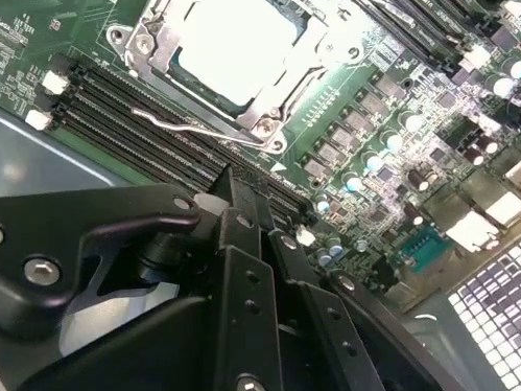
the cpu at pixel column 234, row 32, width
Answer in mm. 47 millimetres
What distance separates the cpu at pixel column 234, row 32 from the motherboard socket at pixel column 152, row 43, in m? 0.037 metres
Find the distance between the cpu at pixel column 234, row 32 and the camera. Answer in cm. 18.2 centimetres
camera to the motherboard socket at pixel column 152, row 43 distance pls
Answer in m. 0.187 metres
